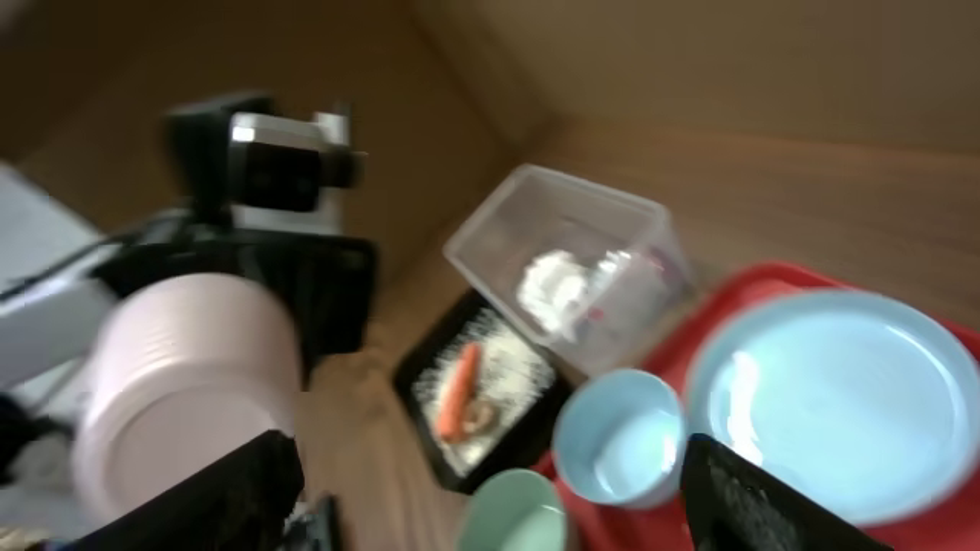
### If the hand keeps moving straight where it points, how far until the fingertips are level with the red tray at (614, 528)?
21.7 cm

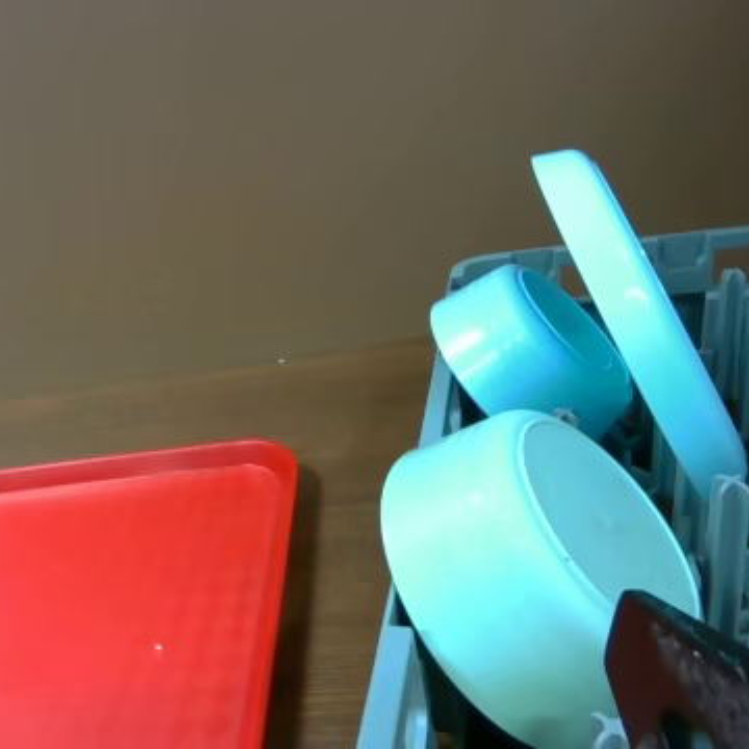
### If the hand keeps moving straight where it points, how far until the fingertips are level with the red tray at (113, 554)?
26.5 cm

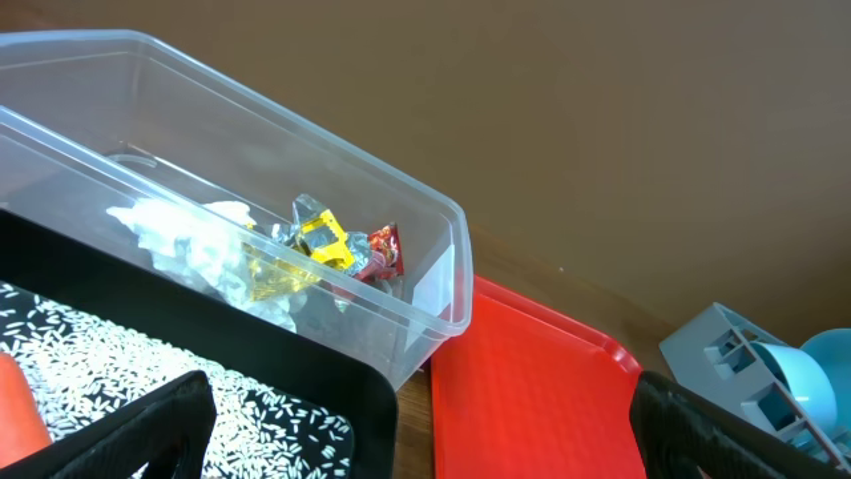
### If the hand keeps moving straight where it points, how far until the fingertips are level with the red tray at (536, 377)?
25.2 cm

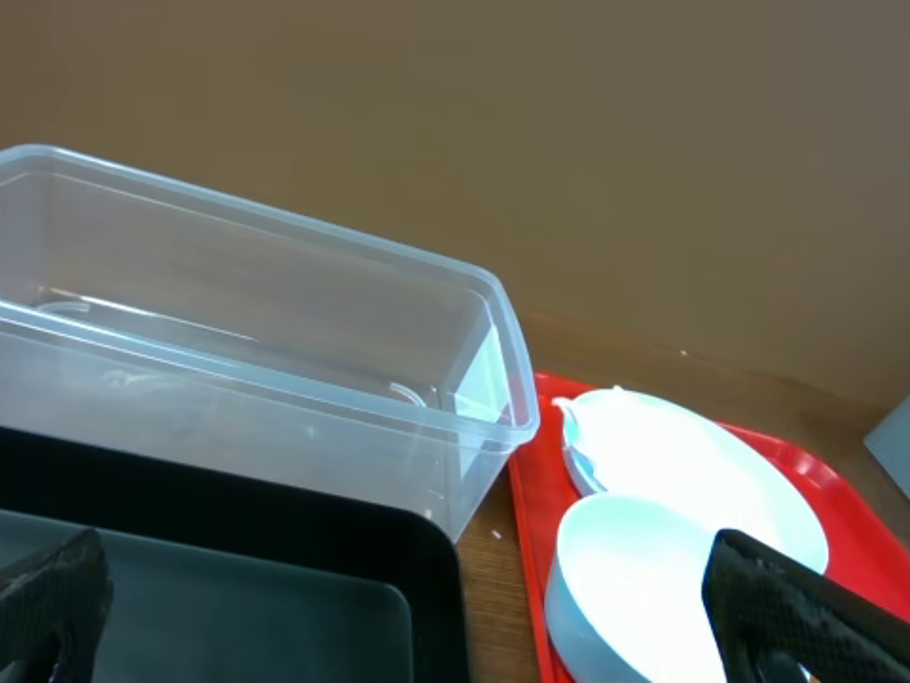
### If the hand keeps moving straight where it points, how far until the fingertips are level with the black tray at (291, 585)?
13.3 cm

